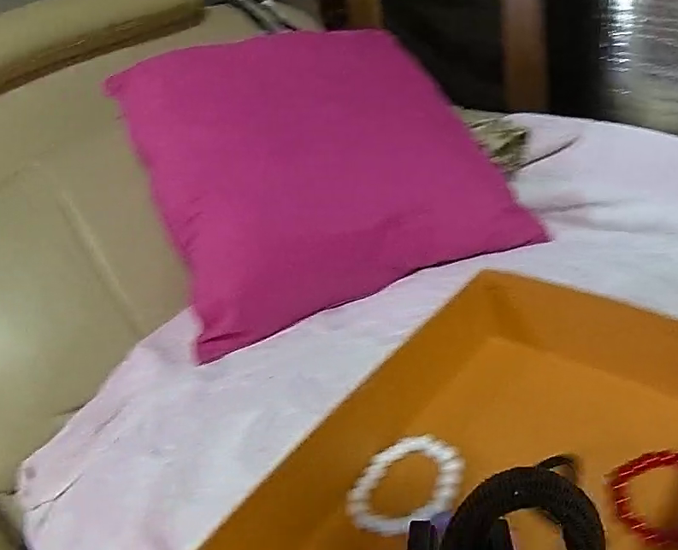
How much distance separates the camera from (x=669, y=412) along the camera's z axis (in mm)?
266

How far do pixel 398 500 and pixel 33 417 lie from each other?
372 mm

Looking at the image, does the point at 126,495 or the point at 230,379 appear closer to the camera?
the point at 126,495

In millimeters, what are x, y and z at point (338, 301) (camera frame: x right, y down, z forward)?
(-1, 24, 495)

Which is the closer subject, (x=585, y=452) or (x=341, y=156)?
(x=585, y=452)

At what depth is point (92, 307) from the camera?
0.487 m

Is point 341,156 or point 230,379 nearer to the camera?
point 230,379

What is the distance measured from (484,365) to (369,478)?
4.67 inches

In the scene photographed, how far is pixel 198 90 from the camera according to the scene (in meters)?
0.521

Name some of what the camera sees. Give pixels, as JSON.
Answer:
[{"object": "black braided band", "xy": [536, 514]}]

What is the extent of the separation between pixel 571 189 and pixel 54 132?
0.663 meters

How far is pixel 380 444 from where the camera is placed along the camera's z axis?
303 mm

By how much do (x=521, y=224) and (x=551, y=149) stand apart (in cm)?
17.5

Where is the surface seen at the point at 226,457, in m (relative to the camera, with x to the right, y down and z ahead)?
(-0.083, 0.124, 0.351)

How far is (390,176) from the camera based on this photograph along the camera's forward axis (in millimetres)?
517

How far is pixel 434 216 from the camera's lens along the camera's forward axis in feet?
1.702

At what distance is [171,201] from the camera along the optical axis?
49.1 cm

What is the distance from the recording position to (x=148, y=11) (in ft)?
2.269
